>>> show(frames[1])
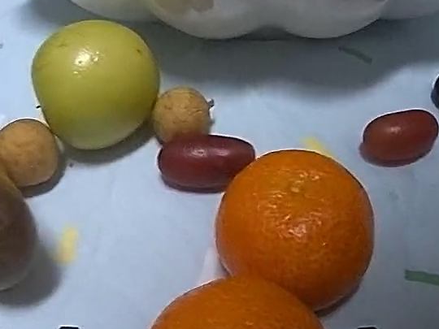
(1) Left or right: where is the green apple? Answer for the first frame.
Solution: left
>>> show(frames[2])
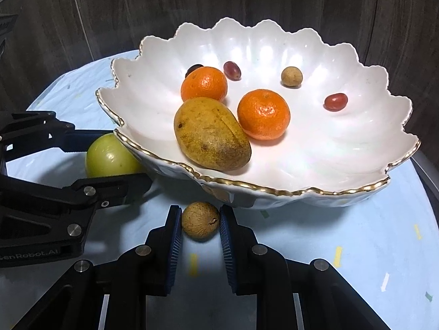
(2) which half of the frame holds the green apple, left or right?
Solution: left
